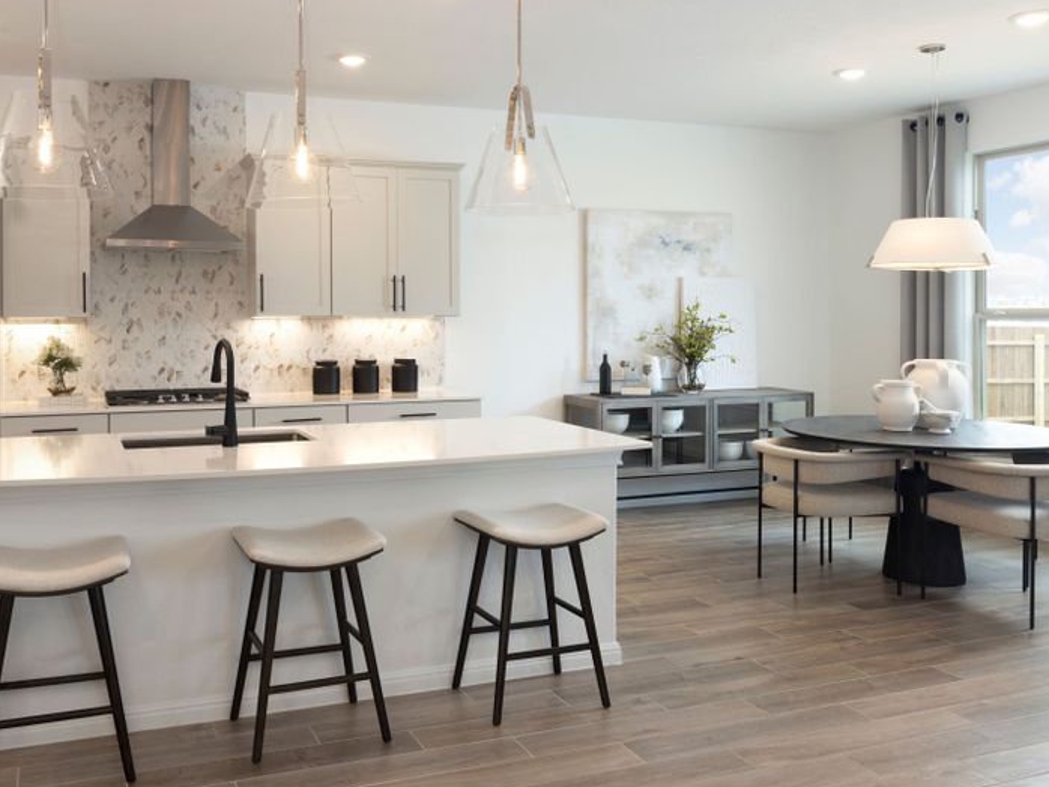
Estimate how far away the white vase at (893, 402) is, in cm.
487.5
